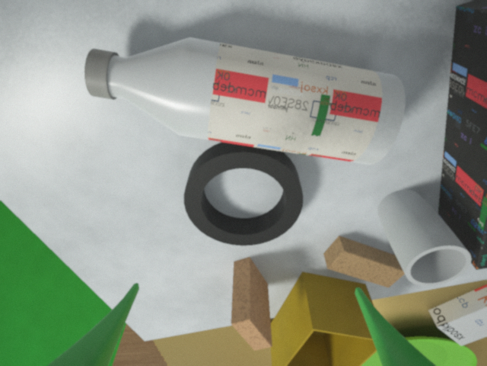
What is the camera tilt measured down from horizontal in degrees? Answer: 55°
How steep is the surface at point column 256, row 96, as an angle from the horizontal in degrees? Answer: 24°
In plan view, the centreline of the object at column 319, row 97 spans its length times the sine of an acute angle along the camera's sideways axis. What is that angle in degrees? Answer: 81°
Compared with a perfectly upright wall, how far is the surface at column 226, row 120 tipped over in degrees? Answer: 82°
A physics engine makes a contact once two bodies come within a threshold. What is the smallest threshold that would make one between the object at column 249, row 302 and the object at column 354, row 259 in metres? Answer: 0.08 m
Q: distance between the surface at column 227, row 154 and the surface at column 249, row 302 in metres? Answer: 0.15 m
